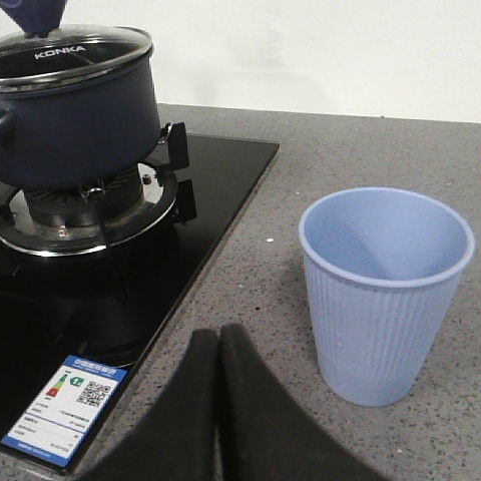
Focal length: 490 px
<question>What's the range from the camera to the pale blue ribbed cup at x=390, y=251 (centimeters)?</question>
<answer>Somewhere near 28.9 cm.</answer>
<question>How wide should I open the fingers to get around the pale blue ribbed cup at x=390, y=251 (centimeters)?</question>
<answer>Looks like 7.2 cm.</answer>
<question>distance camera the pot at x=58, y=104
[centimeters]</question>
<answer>35.4 cm or so.</answer>
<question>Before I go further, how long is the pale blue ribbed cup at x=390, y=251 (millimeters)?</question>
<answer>About 117 mm.</answer>
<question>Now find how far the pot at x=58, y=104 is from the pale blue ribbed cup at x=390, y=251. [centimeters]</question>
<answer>Somewhere around 24.8 cm.</answer>
